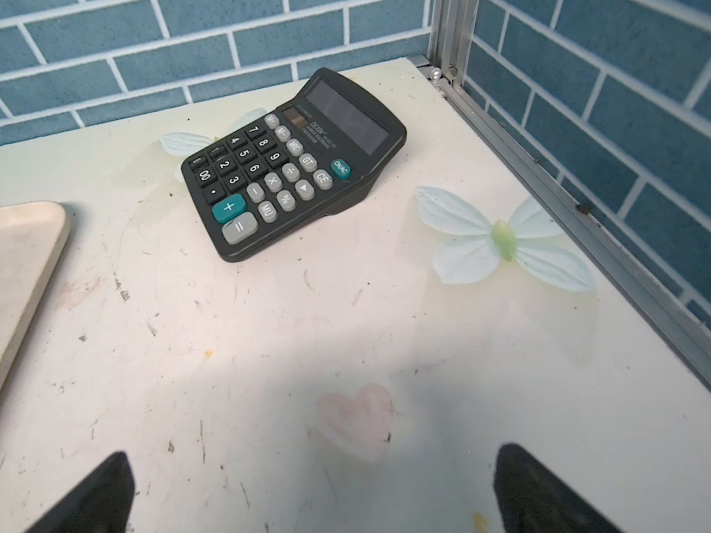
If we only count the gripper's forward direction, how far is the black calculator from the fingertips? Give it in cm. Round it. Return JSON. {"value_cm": 20}
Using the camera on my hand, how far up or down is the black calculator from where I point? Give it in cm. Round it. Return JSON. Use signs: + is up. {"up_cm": 2}
